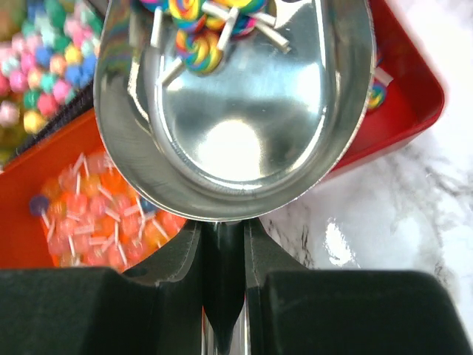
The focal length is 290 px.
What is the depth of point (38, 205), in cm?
30.3
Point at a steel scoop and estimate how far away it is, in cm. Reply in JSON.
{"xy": [229, 144], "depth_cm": 13.8}
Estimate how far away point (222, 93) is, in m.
0.140
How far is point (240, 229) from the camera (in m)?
0.115
